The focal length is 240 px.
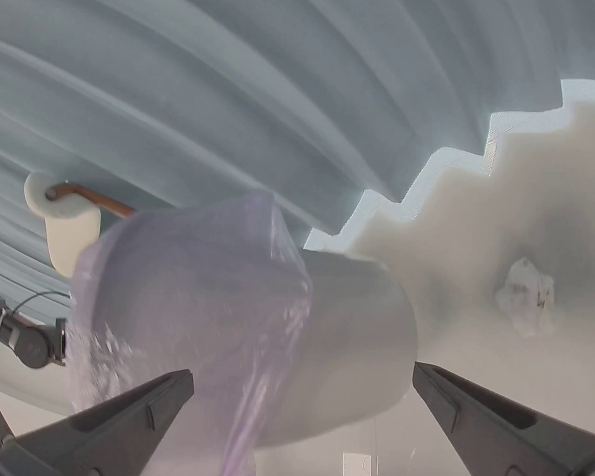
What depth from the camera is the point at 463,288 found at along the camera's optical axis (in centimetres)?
38.5

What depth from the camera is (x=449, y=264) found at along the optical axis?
0.43m

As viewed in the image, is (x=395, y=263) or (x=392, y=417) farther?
(x=395, y=263)

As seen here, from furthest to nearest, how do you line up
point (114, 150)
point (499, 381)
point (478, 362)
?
point (114, 150) → point (478, 362) → point (499, 381)

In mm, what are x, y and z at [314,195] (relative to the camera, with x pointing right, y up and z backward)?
(44, 109, -608)

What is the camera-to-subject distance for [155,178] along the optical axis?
542 mm

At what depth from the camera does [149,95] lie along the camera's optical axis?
381mm

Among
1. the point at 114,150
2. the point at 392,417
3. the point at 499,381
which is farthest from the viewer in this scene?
the point at 114,150

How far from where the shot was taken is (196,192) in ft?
1.97

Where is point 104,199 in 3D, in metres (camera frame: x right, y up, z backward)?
(-0.475, 0.101, -0.497)

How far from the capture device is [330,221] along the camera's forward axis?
2.161 ft

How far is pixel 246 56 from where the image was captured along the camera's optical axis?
0.32 meters

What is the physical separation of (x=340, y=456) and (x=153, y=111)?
79.5cm

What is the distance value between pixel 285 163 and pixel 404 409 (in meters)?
0.57

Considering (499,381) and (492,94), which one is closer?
(499,381)

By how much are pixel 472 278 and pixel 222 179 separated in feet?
2.05

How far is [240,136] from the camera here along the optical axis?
0.49 metres

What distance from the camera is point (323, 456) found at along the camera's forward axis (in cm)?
41.4

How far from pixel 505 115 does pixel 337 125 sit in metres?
0.43

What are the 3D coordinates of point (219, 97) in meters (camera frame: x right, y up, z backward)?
(-0.158, 0.286, -0.442)

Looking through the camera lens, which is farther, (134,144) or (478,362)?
(134,144)

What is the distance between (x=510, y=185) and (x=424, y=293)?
0.29 metres

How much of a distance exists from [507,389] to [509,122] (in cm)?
57.3
